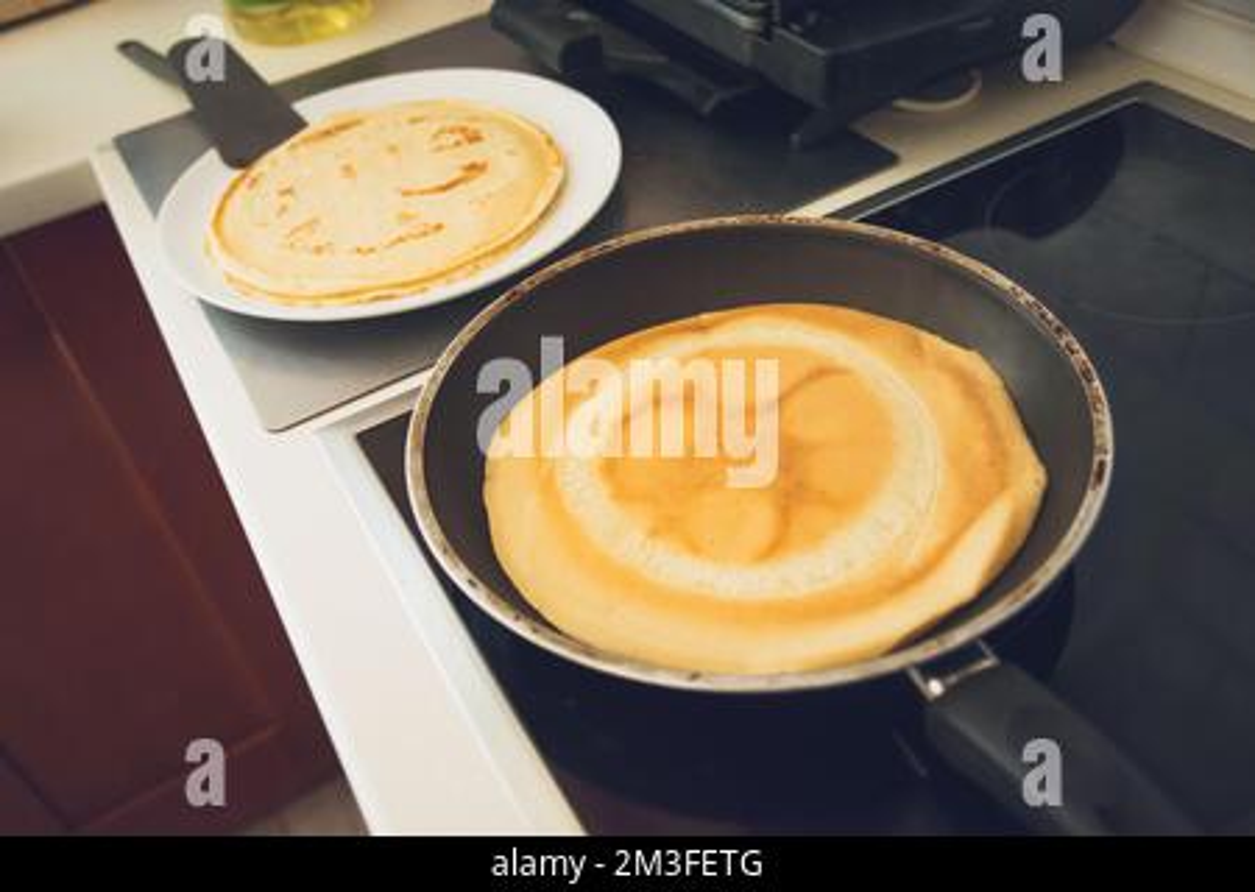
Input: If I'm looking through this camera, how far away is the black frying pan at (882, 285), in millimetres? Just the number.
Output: 698
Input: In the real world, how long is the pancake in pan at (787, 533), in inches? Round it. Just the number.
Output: 8
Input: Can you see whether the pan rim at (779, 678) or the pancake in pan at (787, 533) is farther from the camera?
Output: pancake in pan
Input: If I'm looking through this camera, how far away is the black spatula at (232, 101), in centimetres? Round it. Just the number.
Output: 95
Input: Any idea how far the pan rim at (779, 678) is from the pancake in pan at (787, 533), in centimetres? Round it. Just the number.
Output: 9
